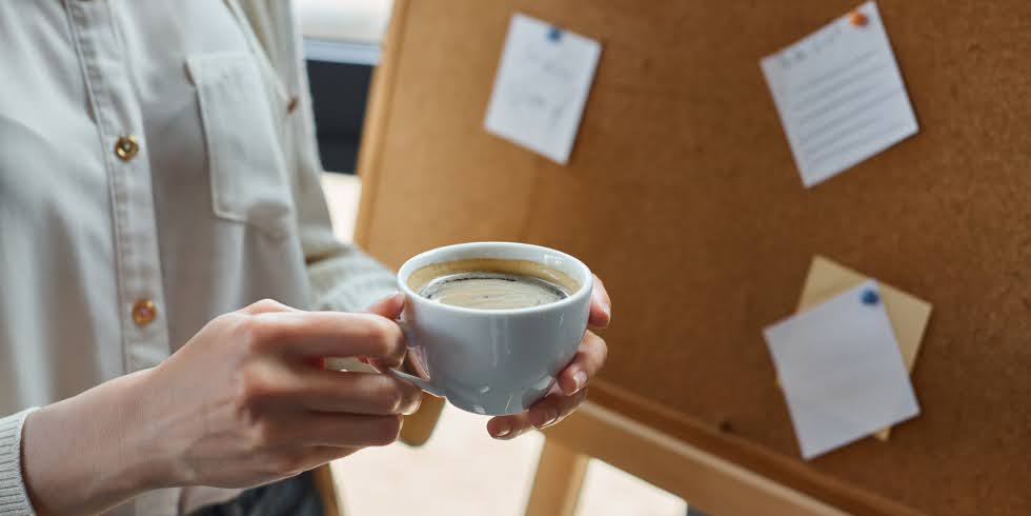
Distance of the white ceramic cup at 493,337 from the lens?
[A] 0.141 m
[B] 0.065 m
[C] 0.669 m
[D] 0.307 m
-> [C]
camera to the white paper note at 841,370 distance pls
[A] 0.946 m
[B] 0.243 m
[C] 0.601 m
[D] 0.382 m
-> [A]
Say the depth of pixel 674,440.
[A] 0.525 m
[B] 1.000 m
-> [B]
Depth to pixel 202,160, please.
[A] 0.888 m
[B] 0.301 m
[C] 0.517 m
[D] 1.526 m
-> [A]
